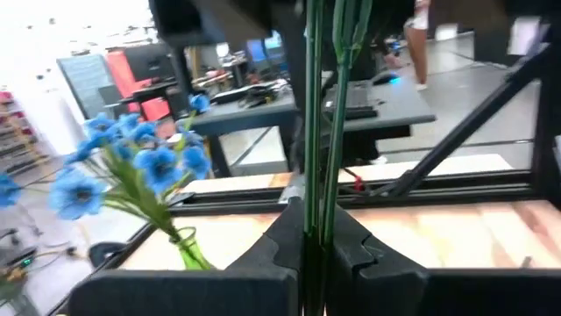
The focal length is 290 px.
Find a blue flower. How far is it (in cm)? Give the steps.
Location: (156, 161)
Endpoints: (147, 149), (171, 185)
Apparent size = √((171 - 147)² + (185 - 149)²) = 43 px
Real size ≈ 3.1 cm
Depth = focal length × real size / apparent size = 290 × 3.1 / 43 = 20.9 cm
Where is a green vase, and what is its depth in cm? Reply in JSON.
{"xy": [195, 262], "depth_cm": 35.7}
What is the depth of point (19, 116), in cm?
454.0
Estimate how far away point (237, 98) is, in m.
1.074
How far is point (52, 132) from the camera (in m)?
4.816
